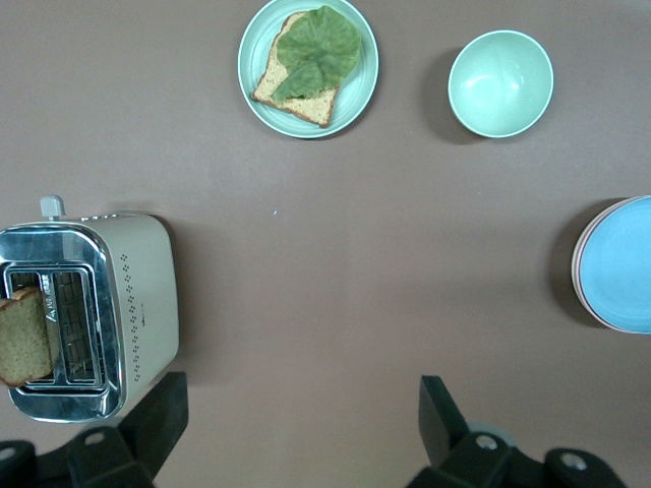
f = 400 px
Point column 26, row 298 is 0.18 m above the table.
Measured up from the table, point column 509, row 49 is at 0.03 m.
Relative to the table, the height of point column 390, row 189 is 0.00 m.
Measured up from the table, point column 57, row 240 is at 0.17 m.
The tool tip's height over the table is 0.45 m.
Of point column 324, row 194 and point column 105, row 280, point column 105, row 280 is higher.
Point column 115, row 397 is 0.17 m above the table.
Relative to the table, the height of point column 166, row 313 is 0.06 m.
